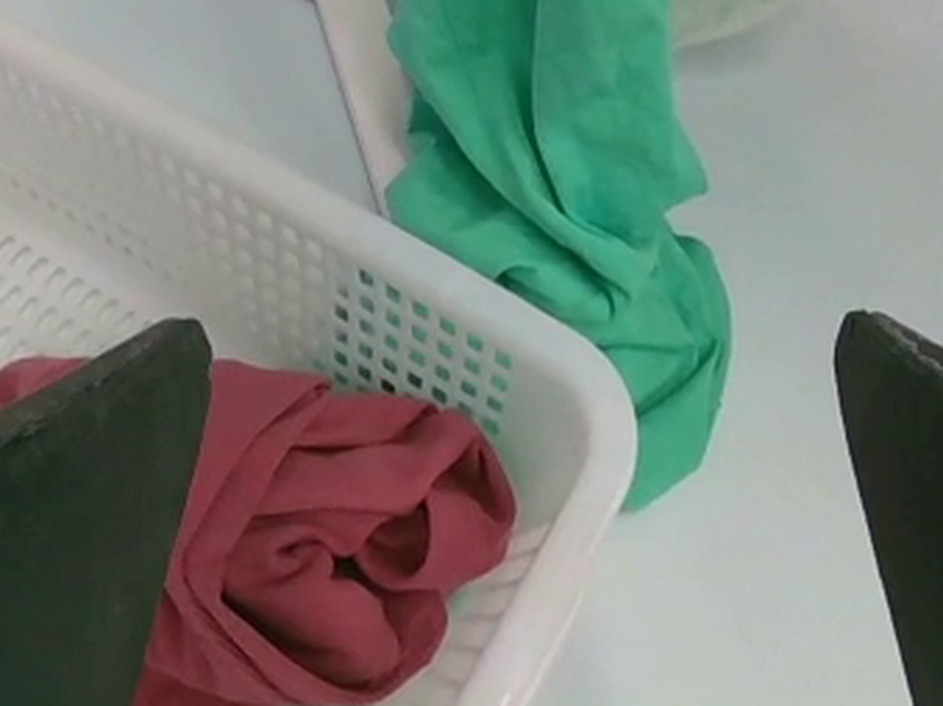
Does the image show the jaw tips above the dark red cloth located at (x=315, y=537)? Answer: yes
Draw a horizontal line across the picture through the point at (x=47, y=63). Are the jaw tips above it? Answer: no
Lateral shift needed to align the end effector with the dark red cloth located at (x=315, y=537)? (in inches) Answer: left by 2.4
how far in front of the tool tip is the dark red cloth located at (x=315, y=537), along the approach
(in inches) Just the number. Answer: 1.9
